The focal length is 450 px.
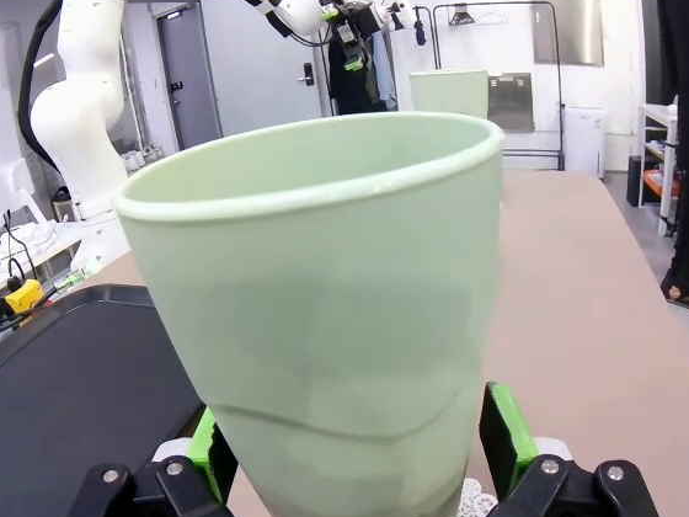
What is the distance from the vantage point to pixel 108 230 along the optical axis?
2.205 ft

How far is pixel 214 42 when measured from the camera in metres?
3.882

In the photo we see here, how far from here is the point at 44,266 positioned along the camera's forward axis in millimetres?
930

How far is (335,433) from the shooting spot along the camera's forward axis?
7.4 centimetres

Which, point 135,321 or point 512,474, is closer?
point 512,474

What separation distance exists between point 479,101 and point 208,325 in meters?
0.435

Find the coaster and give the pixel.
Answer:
(481, 505)

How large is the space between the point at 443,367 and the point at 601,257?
34.8cm

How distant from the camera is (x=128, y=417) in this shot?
0.785ft

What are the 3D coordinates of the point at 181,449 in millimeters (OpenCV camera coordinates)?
(-41, 48, 100)

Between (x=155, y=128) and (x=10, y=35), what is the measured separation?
2204 millimetres

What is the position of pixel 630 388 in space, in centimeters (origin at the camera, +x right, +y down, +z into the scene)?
(16.1, 7.3, 20.9)

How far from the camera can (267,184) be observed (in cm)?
12.2

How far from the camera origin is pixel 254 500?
0.613 feet

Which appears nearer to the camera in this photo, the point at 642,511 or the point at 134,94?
the point at 642,511

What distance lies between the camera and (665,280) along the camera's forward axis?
172.3 centimetres

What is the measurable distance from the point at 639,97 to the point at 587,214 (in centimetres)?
364.1

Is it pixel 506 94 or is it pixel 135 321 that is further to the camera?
pixel 506 94
